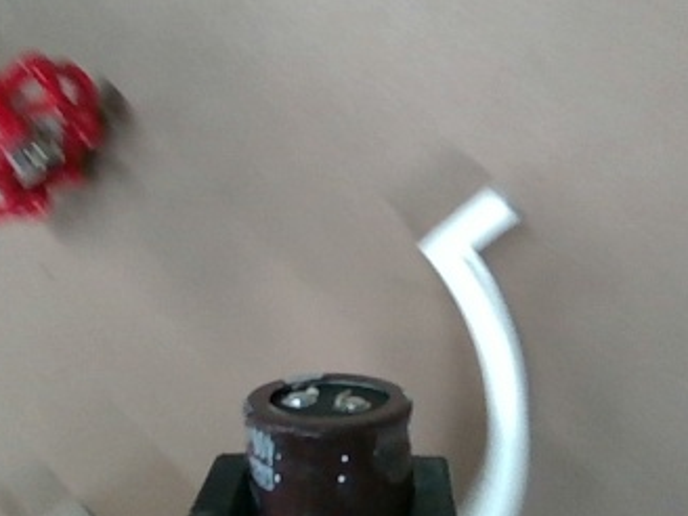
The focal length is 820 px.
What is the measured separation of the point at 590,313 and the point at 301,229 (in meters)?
0.09

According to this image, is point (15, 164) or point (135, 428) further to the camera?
point (135, 428)

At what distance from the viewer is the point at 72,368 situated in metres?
0.27

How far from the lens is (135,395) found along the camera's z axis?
10.63 inches

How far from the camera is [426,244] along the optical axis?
0.724 ft

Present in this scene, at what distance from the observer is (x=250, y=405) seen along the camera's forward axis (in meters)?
0.14

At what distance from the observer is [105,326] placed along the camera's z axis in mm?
268

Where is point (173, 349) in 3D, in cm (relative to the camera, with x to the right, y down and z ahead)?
(-5.4, 2.9, 26.5)

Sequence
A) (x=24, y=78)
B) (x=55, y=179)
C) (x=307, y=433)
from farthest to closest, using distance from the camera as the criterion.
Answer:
1. (x=55, y=179)
2. (x=24, y=78)
3. (x=307, y=433)

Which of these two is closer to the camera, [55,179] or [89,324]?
[55,179]

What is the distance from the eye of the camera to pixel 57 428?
0.28 m

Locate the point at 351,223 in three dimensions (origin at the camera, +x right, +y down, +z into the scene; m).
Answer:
(0.002, -0.011, 0.247)

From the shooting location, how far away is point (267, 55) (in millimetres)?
244

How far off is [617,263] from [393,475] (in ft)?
0.41

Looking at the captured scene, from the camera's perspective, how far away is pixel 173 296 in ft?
0.86

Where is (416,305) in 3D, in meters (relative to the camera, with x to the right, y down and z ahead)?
(0.022, 0.014, 0.247)

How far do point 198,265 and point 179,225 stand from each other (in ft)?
0.04

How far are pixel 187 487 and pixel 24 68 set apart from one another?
14.1cm

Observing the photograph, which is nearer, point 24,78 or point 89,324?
point 24,78

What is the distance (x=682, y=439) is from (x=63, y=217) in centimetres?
20.4

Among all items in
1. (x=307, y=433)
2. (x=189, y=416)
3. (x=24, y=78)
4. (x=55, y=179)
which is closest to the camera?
(x=307, y=433)

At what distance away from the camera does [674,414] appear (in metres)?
0.24

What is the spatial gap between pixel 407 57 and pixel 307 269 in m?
0.07
